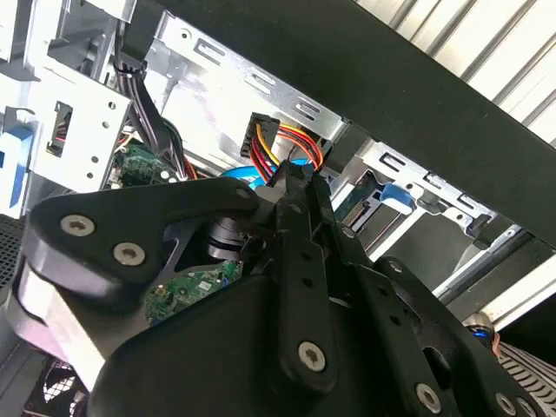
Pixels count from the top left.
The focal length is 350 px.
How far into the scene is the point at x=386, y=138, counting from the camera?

14.5 cm

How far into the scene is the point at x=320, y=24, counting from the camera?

12.3 cm

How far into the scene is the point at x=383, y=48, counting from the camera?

12.6 cm

